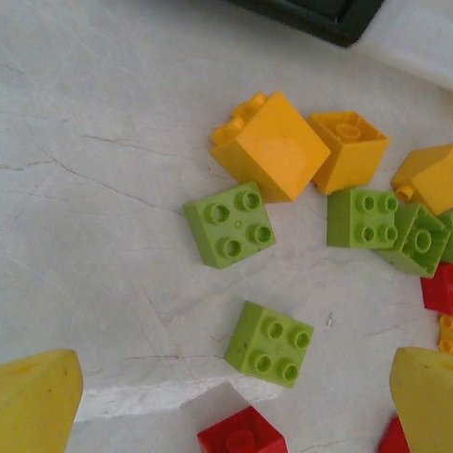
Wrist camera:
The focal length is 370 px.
On the screen, to get to the square green brick at [268, 342], which vertical direction does the red brick at [240, 436] need to take?
A) up
B) down
A)
Does the square green brick at [268, 342] have a width smaller than 8 cm?
A) No
B) Yes
B)
